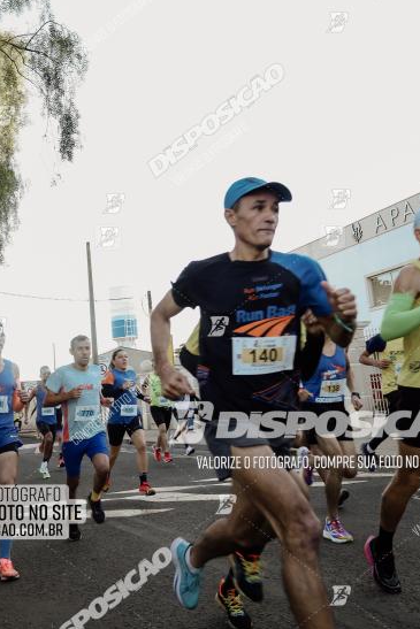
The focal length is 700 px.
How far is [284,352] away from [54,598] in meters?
2.54

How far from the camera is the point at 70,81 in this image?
12.8 metres

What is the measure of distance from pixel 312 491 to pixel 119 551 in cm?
371

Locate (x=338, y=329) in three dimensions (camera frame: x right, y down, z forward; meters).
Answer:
(0.57, 0.06, 3.16)

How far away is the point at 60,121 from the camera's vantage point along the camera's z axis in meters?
12.7

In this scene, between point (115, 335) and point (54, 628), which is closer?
point (54, 628)

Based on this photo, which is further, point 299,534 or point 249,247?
point 249,247

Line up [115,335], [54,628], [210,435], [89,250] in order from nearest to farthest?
[210,435] → [54,628] → [89,250] → [115,335]

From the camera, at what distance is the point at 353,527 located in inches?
260

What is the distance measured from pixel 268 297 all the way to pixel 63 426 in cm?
460

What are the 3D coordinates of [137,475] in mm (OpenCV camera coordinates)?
(-1238, 2726, 12070)

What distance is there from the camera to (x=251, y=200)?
3.41 m

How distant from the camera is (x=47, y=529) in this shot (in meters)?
7.03

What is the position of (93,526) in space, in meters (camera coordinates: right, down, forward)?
(-1.21, 2.19, 7.37)

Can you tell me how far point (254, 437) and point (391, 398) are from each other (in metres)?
5.10

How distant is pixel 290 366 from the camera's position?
131 inches

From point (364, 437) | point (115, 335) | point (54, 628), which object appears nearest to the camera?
point (54, 628)

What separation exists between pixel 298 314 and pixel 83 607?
2.39 m

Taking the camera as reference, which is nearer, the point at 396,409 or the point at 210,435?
the point at 210,435

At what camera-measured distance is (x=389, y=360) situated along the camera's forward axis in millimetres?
8552

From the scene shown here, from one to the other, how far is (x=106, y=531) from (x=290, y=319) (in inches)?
174

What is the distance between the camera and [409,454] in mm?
4232

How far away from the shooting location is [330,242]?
81.7 ft
